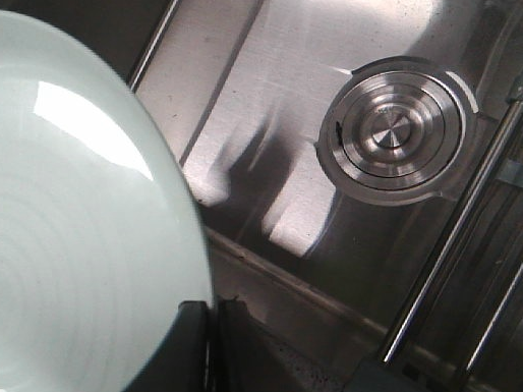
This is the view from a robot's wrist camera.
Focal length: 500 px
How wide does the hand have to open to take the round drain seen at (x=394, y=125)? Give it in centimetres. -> 11.6
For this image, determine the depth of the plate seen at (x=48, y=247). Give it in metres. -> 0.171
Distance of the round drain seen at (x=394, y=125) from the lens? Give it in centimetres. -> 45.7
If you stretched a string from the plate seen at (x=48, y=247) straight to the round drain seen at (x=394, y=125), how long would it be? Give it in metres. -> 0.372
